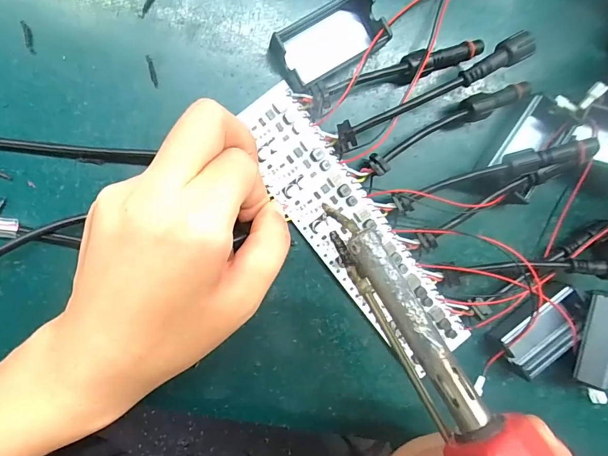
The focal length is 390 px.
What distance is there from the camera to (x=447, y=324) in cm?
22.4

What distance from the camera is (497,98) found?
0.688 ft

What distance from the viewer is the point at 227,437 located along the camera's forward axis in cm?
29.3

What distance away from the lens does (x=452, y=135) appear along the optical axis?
22.3 cm

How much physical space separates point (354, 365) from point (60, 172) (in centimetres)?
18.6

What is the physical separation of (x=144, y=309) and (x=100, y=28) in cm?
14.1

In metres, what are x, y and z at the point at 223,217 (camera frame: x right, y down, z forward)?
(-0.030, -0.004, 0.143)

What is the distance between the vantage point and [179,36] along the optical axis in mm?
189

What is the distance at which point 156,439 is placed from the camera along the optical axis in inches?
10.83

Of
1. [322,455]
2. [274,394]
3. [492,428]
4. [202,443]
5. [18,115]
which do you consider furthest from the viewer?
[322,455]

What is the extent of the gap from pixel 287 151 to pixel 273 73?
0.040 meters

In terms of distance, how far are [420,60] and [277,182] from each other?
9.3cm

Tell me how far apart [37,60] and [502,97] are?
233mm

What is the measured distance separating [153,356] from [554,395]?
0.786 ft

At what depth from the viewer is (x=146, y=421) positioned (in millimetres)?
278

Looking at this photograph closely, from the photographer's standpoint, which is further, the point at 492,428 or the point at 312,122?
the point at 312,122

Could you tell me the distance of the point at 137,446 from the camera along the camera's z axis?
0.267m

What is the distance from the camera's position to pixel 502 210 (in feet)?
0.769

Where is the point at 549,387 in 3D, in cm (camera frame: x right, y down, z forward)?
(14.7, 9.6, 24.8)

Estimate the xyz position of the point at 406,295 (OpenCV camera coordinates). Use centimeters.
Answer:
(4.0, 2.7, 16.0)

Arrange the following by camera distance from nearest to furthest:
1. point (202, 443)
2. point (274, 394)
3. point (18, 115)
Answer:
point (18, 115), point (274, 394), point (202, 443)

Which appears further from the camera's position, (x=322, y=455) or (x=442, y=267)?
(x=322, y=455)
